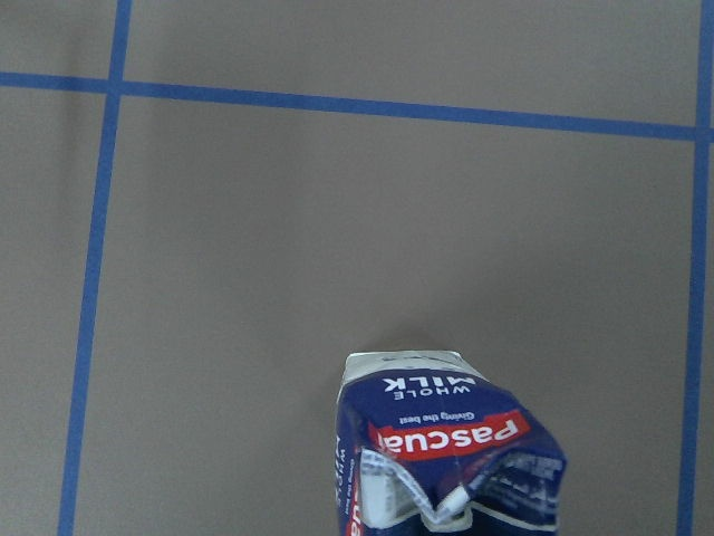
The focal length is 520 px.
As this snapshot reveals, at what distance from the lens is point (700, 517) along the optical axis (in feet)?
1.087

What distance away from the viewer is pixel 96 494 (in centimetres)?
33.7

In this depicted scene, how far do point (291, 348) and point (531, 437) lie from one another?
0.628ft

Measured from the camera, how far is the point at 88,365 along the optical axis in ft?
1.120

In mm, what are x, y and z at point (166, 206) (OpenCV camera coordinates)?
(-127, -43, 345)

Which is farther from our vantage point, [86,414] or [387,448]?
[86,414]

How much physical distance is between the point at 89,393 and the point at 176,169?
0.520 feet

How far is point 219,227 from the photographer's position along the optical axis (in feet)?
1.129

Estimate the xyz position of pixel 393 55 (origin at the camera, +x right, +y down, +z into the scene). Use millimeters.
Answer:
(24, -145, 348)

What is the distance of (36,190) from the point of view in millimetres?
347

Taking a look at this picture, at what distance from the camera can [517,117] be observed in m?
0.344

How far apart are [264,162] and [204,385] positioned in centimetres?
15.2

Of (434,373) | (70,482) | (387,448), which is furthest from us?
(70,482)

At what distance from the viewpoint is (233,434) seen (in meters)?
0.338

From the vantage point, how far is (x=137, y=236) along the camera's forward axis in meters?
0.345

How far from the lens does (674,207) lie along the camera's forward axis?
341 millimetres

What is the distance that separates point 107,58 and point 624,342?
392 mm

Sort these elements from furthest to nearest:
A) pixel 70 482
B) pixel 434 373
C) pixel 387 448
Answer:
pixel 70 482 → pixel 434 373 → pixel 387 448

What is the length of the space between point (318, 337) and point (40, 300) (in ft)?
0.611

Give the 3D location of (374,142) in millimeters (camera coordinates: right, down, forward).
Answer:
(11, -86, 345)

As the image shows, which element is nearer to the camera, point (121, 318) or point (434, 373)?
point (434, 373)

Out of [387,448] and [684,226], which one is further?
[684,226]

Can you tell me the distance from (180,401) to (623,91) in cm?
35.7
